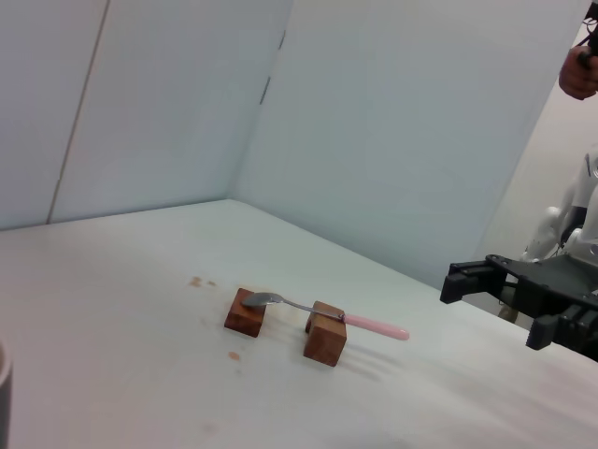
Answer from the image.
Q1. For the surface at column 239, row 140 and the surface at column 431, row 405, how much farther from the camera is the first? [centimetres] Digits only.
A1. 38.1

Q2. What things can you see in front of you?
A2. Wooden blocks, a spoon, a black gripper

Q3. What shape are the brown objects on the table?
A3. Roughly cube-shaped

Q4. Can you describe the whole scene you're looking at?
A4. A white tabletop with a few small stains is backed by pale panels. A spoon with a pink handle and metal head rests across brown wooden blocks. Black gripper parts reach in from the right, with some white and black equipment behind them.

Q5. Depth to the pink spoon seen at column 318, row 310, please. [centimetres] Digits only.
A5. 50.2

Q6. I'm trying to tell which is farther from the camera, the surface at column 89, row 394 or the surface at column 90, row 297.
A6. surface at column 90, row 297

